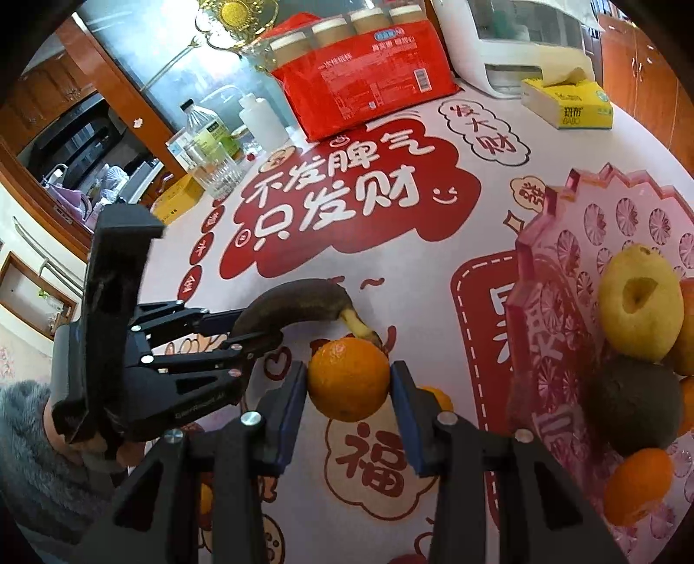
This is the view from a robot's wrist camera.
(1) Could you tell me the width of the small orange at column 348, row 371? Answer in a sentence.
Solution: From the image, the width of the small orange at column 348, row 371 is estimated at 3.5 centimetres.
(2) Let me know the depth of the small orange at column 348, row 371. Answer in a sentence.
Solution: Measured from the camera, the small orange at column 348, row 371 is 10.5 centimetres away.
